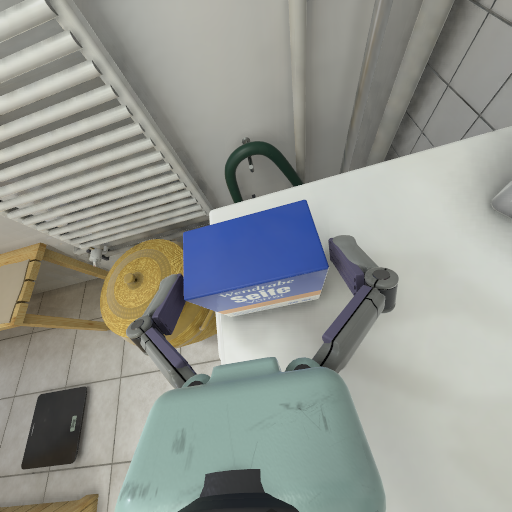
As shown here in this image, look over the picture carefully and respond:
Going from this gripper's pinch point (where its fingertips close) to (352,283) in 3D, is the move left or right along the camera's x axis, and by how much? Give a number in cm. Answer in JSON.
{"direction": "right", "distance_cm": 4.5}

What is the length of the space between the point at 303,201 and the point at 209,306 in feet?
0.29

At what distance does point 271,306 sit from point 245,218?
0.265 ft

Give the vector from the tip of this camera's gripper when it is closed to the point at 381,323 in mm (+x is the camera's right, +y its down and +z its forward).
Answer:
(97, 46, 28)

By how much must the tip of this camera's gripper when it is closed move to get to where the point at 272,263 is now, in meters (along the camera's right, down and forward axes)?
(0.010, -0.002, -0.020)

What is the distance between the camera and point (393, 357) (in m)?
0.15

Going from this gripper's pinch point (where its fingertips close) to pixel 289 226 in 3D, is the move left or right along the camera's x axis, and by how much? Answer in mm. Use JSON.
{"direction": "right", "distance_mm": 20}

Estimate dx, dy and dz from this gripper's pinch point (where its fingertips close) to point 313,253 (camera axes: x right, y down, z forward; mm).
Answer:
(31, -7, -23)

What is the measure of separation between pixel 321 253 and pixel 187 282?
0.07 metres

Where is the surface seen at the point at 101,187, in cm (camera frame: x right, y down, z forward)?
(-43.8, -19.4, 58.0)

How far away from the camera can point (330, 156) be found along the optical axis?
2.453 feet

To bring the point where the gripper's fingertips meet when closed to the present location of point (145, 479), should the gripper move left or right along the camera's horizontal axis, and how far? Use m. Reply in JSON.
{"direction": "left", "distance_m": 0.022}

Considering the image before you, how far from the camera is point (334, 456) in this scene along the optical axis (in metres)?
0.04

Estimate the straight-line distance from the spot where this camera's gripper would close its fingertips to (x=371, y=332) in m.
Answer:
0.11

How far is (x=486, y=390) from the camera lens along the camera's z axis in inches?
5.15

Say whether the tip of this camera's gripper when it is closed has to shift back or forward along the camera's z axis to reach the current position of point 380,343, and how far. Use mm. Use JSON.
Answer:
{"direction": "forward", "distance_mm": 23}

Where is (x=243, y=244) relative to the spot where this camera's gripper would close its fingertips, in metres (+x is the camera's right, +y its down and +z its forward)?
(-0.006, -0.013, -0.012)

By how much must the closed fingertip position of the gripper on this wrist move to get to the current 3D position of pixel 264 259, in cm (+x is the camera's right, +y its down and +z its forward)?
(0.6, -0.4, -1.8)

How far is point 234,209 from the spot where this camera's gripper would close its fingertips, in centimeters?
11.9

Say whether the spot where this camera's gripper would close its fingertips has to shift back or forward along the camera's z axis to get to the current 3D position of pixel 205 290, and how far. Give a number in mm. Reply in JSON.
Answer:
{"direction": "back", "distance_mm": 18}
